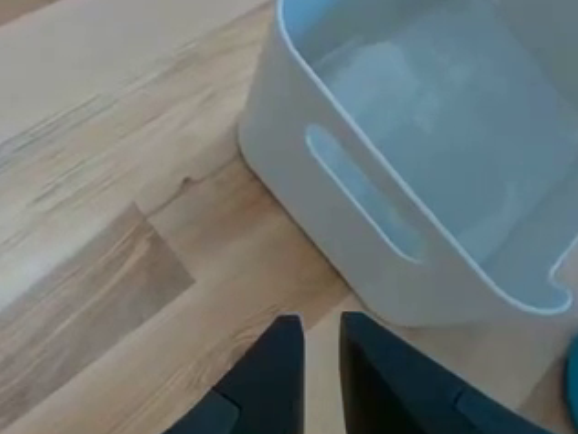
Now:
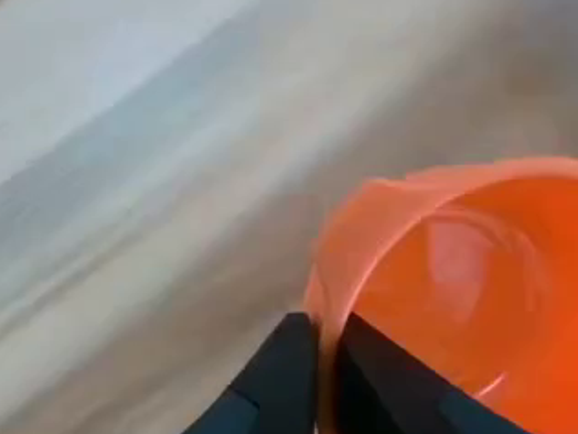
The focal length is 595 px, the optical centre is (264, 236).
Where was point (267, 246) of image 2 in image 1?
[14, 360]
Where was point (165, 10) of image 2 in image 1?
out of view
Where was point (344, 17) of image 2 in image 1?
[96, 157]
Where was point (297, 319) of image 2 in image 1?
on the gripper
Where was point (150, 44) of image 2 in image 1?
out of view
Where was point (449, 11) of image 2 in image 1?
[190, 154]
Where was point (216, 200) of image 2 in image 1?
out of view
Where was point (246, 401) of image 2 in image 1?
on the gripper
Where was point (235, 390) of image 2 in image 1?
on the gripper
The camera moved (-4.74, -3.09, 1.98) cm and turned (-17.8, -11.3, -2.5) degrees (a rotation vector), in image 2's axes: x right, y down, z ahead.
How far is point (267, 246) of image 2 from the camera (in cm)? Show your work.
Same point in image 1: (14, 360)
Lens distortion: small
Corrected for the turn = (14, 360) rotated by (17.8, 11.3, 2.5) degrees = (145, 163)
Disparity in x = 145 − 267 = -122 px
Pixels from centre = 145 − 264 = -119 px
Depth = (focal length × move right − pixels from centre × move ahead) ÷ disparity = (595 × (-4.74) − (-119) × 1.98) ÷ (-122) = (-2820.3 − (-235.62)) ÷ (-122) = -2584.68 ÷ (-122) = 21.2 cm
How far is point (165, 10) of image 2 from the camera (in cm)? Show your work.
Same point in image 1: out of view, so can't triangulate
Depth by eye ≈ 20.1 cm
